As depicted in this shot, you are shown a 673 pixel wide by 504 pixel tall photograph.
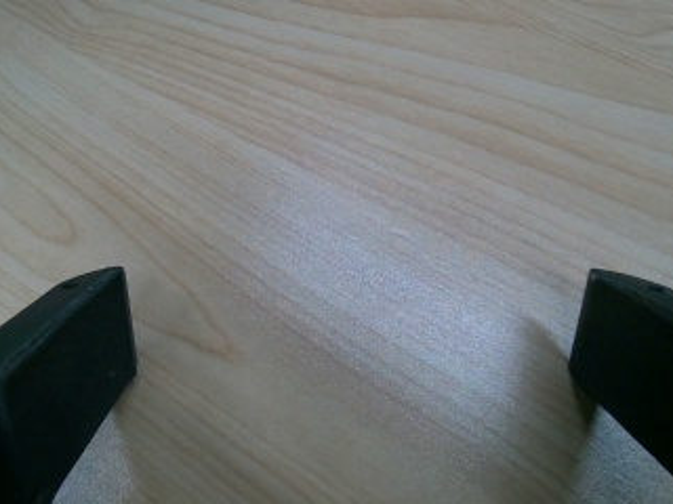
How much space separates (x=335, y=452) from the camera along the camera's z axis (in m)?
0.089

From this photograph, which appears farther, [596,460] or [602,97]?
[602,97]

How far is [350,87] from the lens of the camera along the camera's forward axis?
13.3 cm

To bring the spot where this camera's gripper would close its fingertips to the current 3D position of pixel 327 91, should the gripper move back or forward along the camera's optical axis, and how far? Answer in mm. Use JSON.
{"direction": "forward", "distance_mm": 19}

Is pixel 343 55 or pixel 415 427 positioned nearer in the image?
pixel 415 427

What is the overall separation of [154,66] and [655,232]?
5.63 inches

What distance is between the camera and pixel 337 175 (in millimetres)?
119

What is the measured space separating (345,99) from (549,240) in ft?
0.216

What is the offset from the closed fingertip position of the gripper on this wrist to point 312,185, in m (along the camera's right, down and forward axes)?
(-0.008, -0.023, 0.004)

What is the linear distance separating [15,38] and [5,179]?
0.056 metres

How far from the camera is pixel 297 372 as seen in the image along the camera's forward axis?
95 millimetres

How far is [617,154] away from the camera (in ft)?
0.413

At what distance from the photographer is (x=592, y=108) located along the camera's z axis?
133mm

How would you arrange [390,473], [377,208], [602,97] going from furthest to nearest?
1. [602,97]
2. [377,208]
3. [390,473]

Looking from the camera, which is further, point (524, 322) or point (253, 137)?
point (253, 137)

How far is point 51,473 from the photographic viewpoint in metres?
0.059

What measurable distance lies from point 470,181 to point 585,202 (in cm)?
2.9

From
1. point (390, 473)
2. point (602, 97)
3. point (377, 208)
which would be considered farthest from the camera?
point (602, 97)

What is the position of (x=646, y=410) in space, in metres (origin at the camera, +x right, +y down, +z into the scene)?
(0.047, 0.024, 0.072)

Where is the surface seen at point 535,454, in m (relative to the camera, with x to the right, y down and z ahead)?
(0.038, 0.039, 0.091)

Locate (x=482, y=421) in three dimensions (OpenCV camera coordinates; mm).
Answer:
(29, 34, 93)

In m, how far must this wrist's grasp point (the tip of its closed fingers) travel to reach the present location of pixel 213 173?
0.044

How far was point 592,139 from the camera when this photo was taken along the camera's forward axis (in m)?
0.128

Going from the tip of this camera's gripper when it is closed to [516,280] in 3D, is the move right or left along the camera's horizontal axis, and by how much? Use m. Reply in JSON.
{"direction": "right", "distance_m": 0.039}

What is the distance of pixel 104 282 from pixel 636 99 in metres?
0.147

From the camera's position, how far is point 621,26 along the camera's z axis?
150mm

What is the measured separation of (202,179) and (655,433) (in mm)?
104
